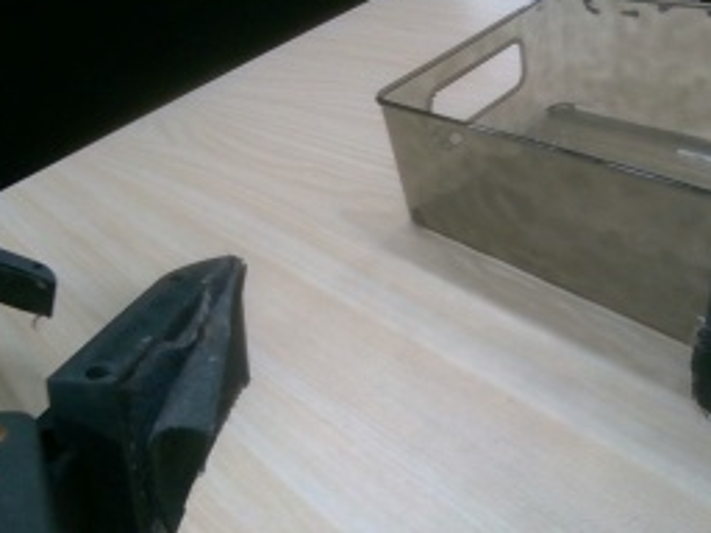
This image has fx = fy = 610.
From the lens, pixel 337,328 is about 0.29 m away.
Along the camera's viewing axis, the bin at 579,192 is 0.22 m out.
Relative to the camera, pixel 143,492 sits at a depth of 0.07 m.
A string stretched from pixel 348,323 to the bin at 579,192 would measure 0.12 m.
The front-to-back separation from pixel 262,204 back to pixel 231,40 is 0.97 m.
